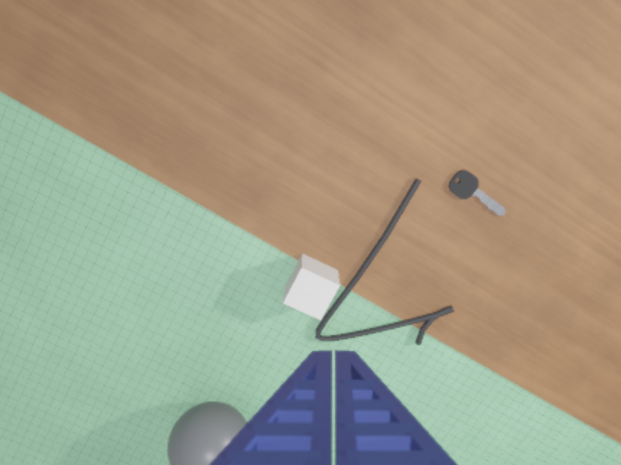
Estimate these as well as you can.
Query: Does the key at (471, 188) lie beyond 20 centimetres of the camera?
A. No
B. Yes
Result: B.
Query: Please report how much more distance separates the camera from the spot at (435, 409) than from the spot at (55, 114).
A. 18 centimetres
B. 7 centimetres
C. 12 centimetres
Result: B.
Query: please estimate depth for the block at (311, 286)
A. 38 centimetres
B. 80 centimetres
Result: A.
Query: How far off is the spot at (194, 204) from whoever took this picture?
A. 76 centimetres
B. 21 centimetres
C. 40 centimetres
Result: C.
Query: In this picture, how far from the camera is the ball at (201, 438)?
A. 39 centimetres
B. 18 centimetres
Result: A.
Query: Guess how far the spot at (475, 254) is from the lens.
A. 24 centimetres
B. 41 centimetres
Result: B.
Query: How far apart are the spot at (475, 254) and the block at (311, 286) in real space, point to point?
A. 14 centimetres
B. 5 centimetres
C. 23 centimetres
D. 8 centimetres
Result: A.
Query: What depth would a depth sensor at the camera report for the spot at (83, 13)?
A. 36 centimetres
B. 18 centimetres
C. 9 centimetres
Result: A.
